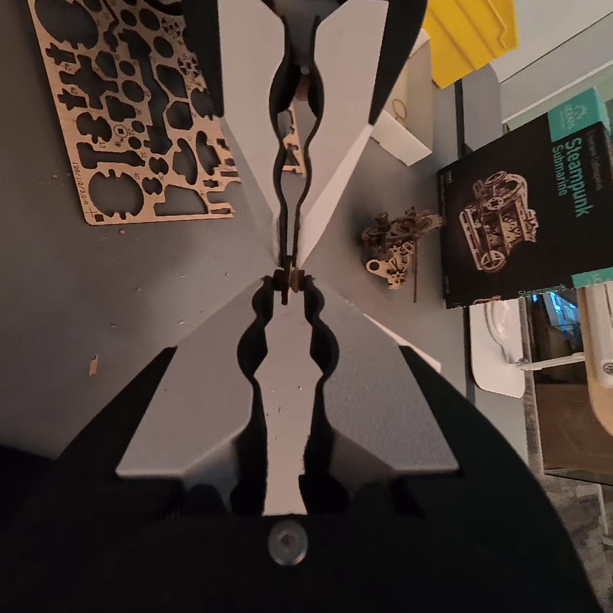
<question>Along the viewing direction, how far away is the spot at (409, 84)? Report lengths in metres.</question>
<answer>Approx. 0.458 m.</answer>
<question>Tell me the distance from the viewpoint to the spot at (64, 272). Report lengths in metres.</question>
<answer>Approx. 0.179 m.</answer>
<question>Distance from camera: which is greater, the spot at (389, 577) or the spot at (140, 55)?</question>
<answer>The spot at (140, 55).</answer>
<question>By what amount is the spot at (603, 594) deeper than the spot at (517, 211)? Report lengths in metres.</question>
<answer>Approx. 2.265 m.</answer>
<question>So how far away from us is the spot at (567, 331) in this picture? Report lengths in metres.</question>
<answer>Approx. 2.741 m.</answer>
